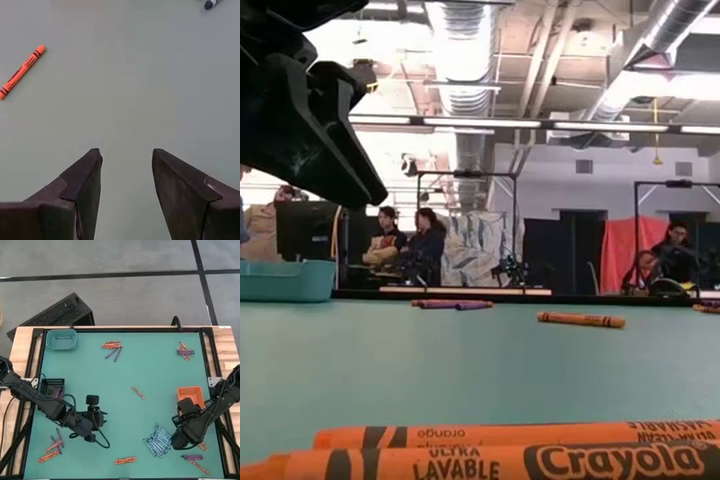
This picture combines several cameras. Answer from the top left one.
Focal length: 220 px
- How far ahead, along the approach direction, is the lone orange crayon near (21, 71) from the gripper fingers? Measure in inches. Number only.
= 6.7
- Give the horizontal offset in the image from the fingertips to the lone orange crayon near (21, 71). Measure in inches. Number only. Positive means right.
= -4.5
